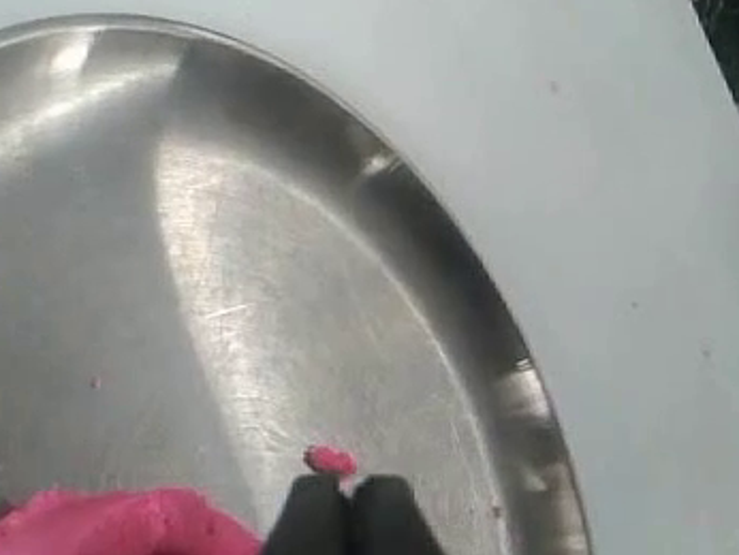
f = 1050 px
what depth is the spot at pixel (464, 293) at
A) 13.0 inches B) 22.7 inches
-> A
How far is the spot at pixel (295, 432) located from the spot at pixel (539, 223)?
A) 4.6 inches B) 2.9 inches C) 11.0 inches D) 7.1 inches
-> D
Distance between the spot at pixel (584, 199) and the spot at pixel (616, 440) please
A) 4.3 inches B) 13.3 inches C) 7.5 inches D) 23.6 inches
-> A
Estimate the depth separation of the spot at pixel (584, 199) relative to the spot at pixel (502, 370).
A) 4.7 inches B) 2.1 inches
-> A
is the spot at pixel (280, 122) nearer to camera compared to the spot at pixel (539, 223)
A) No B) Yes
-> B
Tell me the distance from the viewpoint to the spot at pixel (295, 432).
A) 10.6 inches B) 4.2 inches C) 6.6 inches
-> A
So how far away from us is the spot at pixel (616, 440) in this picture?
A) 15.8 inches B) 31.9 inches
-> A
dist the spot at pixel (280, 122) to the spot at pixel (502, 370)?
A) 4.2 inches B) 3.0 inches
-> A
